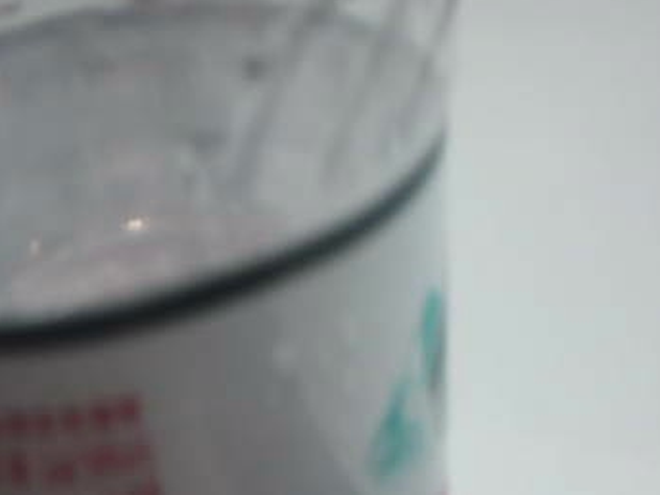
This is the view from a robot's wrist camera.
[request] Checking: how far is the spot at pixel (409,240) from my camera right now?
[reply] About 286 millimetres.
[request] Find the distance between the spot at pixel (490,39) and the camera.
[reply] About 434 millimetres.
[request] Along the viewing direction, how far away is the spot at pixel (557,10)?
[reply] About 456 millimetres.
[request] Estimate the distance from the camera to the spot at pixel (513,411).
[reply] About 221 millimetres.
